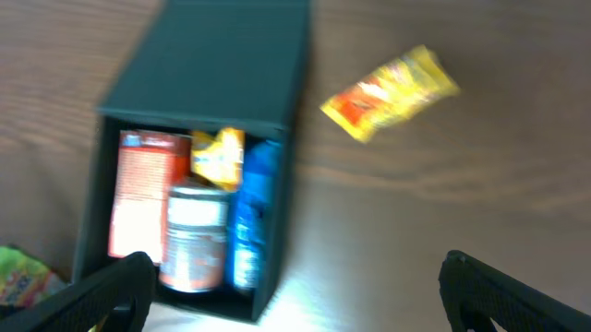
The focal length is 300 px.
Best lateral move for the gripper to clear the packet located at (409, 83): left.
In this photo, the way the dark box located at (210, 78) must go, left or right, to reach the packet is right.
